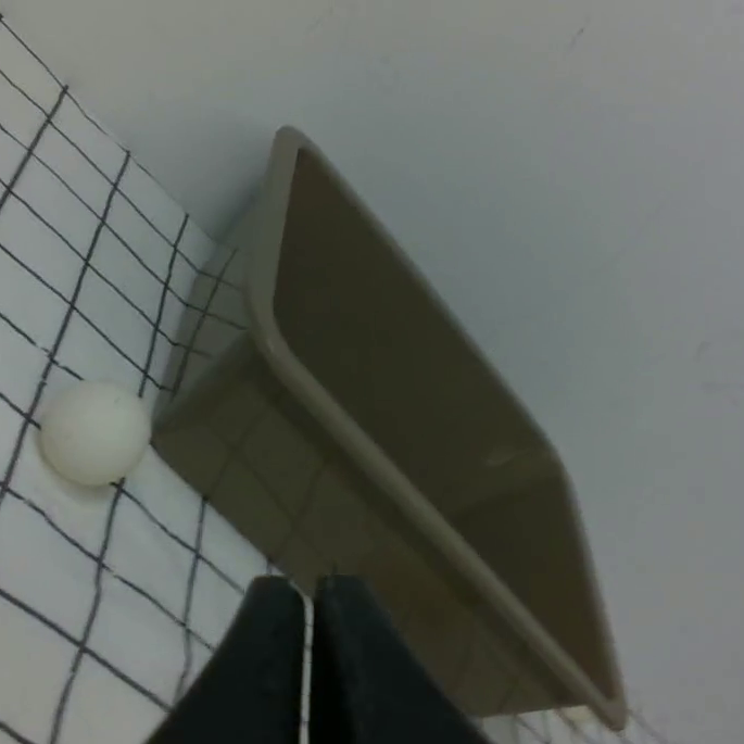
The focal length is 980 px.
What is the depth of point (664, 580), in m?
0.76
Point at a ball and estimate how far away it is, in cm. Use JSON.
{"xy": [97, 427], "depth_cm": 35.0}
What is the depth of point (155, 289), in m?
0.50
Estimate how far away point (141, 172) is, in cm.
56.2
